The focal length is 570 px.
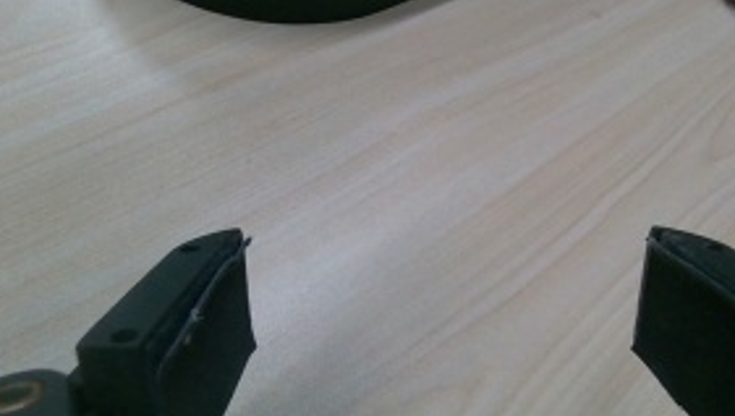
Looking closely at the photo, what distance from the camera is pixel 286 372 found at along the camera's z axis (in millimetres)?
142

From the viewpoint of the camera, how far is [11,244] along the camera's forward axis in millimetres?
146

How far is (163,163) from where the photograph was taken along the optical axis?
167 mm

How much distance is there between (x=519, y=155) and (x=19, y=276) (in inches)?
6.02

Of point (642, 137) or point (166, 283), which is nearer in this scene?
point (166, 283)

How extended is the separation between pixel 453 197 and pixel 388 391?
0.07 m

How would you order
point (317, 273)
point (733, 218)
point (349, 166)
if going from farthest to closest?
point (733, 218) → point (349, 166) → point (317, 273)

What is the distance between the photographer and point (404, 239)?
16.9cm

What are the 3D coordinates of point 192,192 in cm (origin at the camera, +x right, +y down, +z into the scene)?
(-5.0, -0.4, 16.4)

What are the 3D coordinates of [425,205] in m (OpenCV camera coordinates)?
(0.018, -0.001, 0.177)

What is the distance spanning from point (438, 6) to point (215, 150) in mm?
113

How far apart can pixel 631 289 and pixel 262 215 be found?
0.12m

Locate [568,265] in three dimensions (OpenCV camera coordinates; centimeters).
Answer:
(6.3, 1.8, 17.6)

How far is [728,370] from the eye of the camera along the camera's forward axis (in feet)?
0.24

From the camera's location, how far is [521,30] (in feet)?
0.77

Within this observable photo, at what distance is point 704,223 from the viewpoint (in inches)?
7.73

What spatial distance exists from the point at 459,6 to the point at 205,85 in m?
0.11

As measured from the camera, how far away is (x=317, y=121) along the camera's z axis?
18.7 cm

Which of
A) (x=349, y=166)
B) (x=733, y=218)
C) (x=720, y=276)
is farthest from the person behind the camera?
(x=733, y=218)

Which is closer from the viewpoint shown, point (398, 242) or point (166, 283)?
point (166, 283)

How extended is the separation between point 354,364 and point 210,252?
0.07 meters

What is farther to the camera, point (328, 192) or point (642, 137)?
point (642, 137)

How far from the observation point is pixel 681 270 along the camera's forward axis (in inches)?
3.31
